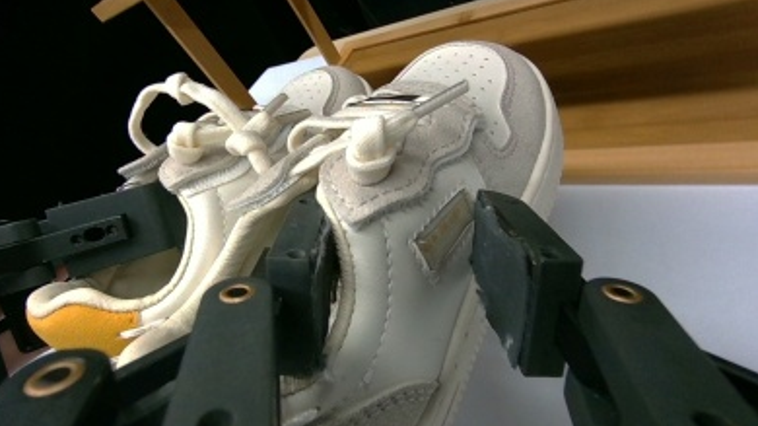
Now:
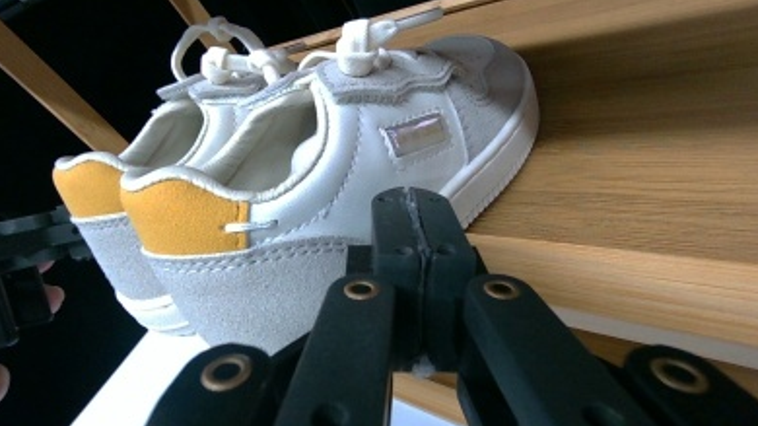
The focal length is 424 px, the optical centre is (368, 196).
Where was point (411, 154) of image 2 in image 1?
moved
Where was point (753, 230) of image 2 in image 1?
out of view
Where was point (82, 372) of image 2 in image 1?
hidden
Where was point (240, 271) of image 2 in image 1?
out of view
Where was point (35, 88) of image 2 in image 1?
out of view
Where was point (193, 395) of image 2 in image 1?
on the gripper
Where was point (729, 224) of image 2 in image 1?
out of view
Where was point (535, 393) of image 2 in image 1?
on the gripper
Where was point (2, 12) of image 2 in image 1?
out of view
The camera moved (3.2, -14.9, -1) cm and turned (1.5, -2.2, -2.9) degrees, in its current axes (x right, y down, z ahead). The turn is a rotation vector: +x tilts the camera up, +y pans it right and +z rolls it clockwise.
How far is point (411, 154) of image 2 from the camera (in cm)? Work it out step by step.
In image 1: it moved, so can't triangulate
Depth by eye ≈ 12.0 cm
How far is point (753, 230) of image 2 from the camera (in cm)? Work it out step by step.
In image 1: out of view, so can't triangulate
Depth by eye ≈ 10.2 cm
